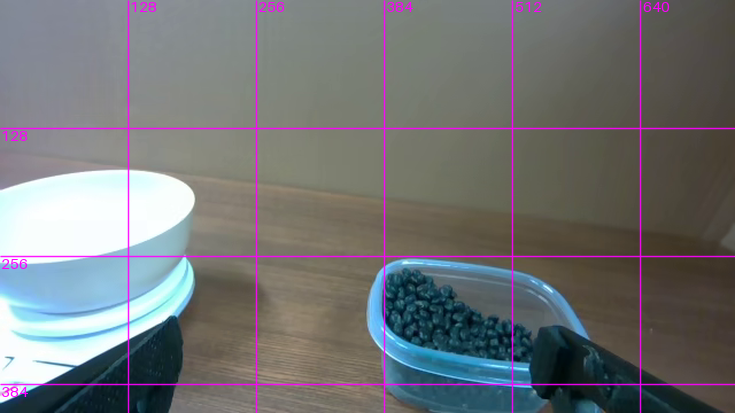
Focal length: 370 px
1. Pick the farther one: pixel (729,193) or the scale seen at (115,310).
pixel (729,193)
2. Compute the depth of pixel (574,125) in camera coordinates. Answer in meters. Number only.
0.564
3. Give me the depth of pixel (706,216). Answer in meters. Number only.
0.602
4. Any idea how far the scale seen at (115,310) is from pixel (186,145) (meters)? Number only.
0.407
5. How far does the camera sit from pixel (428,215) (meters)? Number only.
0.594
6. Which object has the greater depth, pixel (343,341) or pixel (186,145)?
pixel (186,145)
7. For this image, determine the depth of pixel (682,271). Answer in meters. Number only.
0.515
